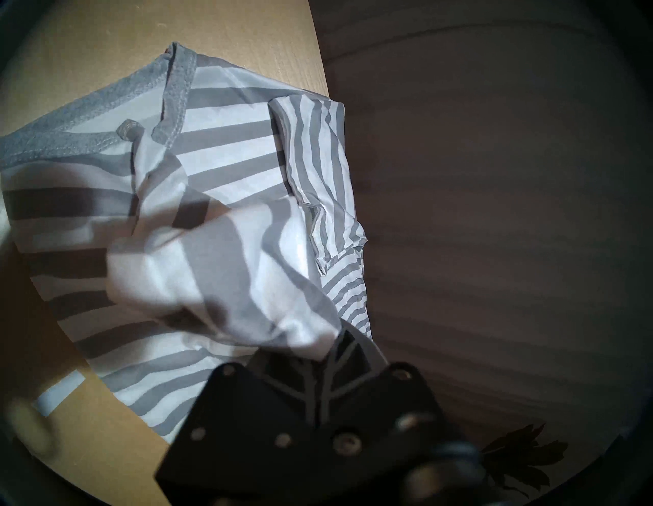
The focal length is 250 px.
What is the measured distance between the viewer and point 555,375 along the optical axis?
2.660 ft

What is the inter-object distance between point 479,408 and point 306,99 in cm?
157.9

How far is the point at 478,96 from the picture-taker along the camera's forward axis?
0.588 metres

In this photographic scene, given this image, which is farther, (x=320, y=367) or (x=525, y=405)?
(x=525, y=405)

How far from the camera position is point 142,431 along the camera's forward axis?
156mm

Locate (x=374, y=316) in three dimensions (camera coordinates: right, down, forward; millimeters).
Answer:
(270, 335, 1259)

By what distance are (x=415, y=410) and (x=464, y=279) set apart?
0.958 m

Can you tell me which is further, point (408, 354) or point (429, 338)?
point (408, 354)

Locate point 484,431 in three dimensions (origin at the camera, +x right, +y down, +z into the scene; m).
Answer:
(0.945, 1.052, 1.216)

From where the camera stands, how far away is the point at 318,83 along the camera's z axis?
0.274m

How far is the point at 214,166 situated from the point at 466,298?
0.992 meters

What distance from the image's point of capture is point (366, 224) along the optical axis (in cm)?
101.6

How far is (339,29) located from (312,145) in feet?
2.354

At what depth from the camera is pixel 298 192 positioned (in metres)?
0.256

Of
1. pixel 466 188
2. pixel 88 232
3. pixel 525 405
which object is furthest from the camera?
pixel 525 405

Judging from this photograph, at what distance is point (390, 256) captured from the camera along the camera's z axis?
1030 mm

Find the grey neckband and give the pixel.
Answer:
[88,109]

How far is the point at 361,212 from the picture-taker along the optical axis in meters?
1.004
